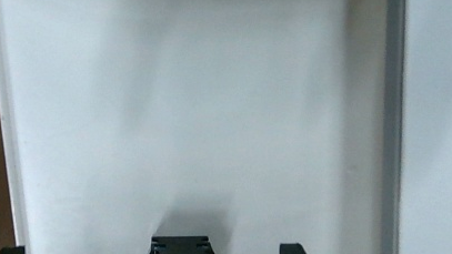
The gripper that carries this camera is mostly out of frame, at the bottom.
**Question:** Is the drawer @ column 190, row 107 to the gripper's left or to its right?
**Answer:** Right.

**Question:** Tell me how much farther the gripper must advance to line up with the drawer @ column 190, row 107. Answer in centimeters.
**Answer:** 7.8 cm.

